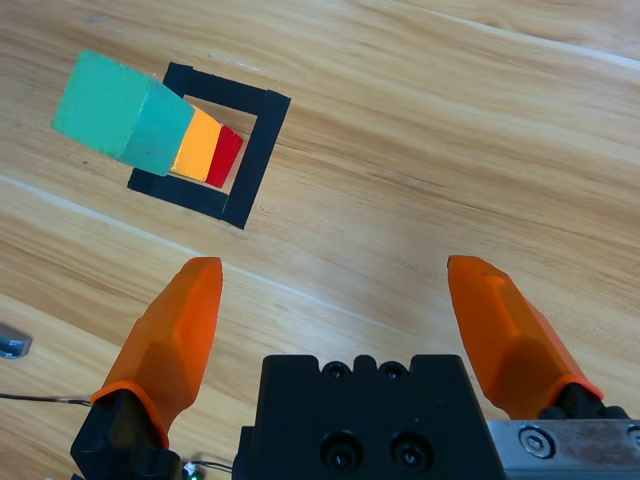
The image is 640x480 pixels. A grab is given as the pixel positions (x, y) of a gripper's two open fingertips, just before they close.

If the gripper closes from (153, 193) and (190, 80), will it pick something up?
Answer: Yes

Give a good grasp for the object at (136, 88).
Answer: [[141, 207], [169, 54]]

